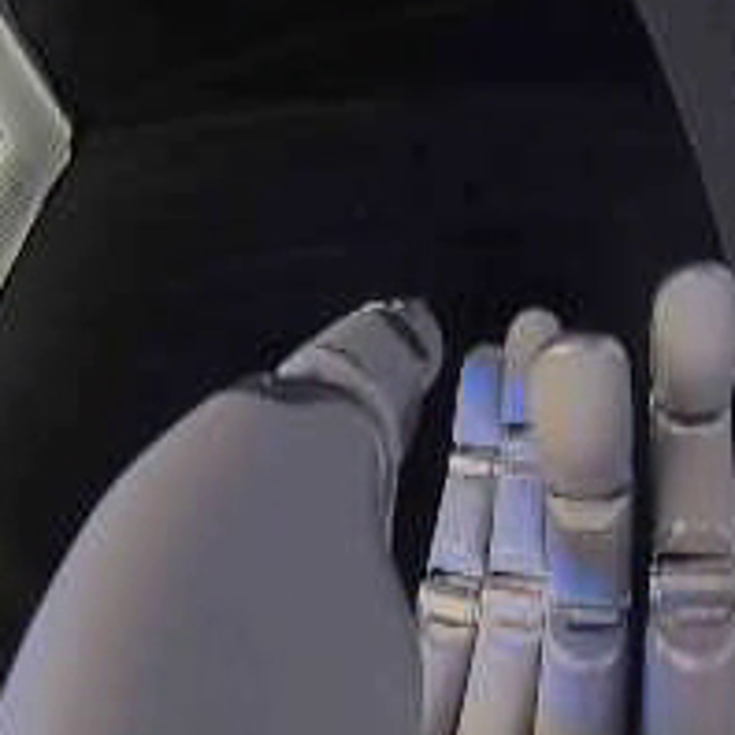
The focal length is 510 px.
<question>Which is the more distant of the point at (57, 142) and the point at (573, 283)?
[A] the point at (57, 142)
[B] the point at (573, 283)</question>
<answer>[A] the point at (57, 142)</answer>
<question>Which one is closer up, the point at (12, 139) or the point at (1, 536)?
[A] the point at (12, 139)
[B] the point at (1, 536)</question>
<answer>[B] the point at (1, 536)</answer>
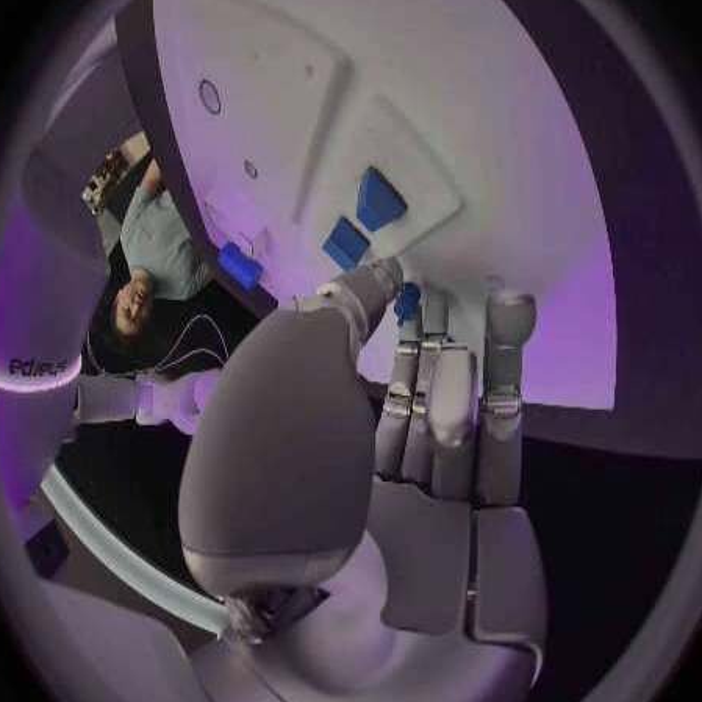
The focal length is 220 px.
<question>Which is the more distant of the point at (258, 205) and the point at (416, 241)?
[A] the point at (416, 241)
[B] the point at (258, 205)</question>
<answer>[B] the point at (258, 205)</answer>
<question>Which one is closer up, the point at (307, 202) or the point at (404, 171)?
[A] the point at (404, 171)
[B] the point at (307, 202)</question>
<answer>[A] the point at (404, 171)</answer>
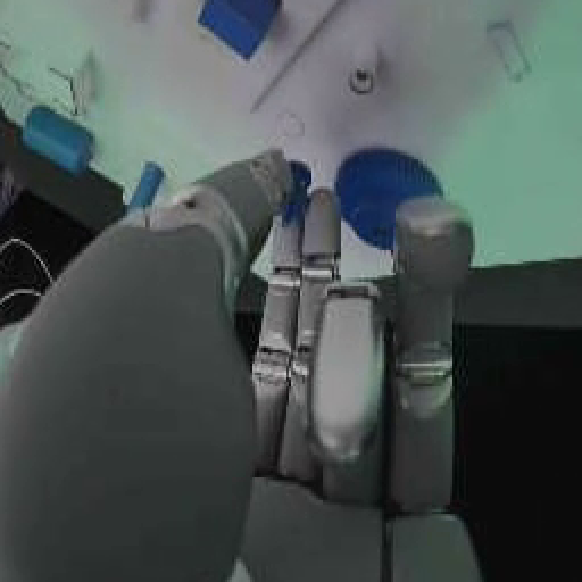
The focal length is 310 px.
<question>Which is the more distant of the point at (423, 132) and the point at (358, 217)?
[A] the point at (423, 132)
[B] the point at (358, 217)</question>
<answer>[B] the point at (358, 217)</answer>
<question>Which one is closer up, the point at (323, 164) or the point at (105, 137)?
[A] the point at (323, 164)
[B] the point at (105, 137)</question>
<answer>[A] the point at (323, 164)</answer>
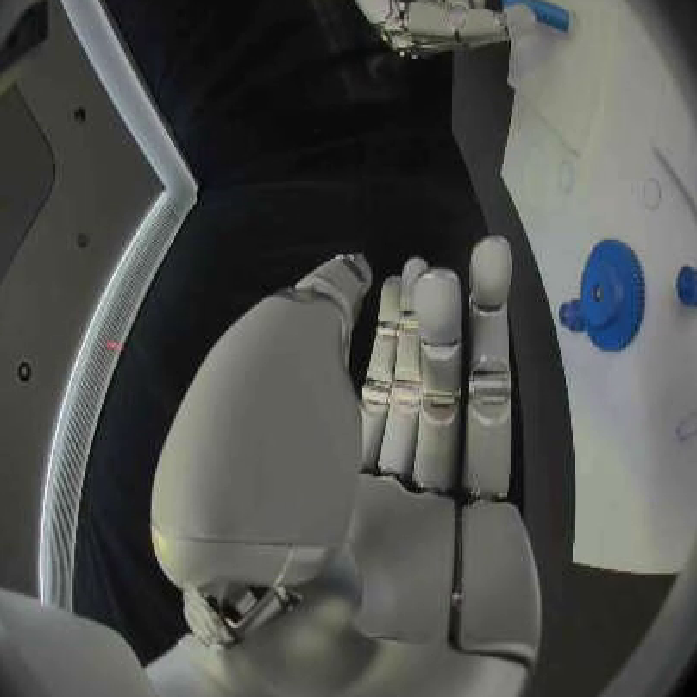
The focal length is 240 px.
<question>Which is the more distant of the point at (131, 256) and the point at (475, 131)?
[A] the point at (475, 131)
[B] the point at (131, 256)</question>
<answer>[B] the point at (131, 256)</answer>
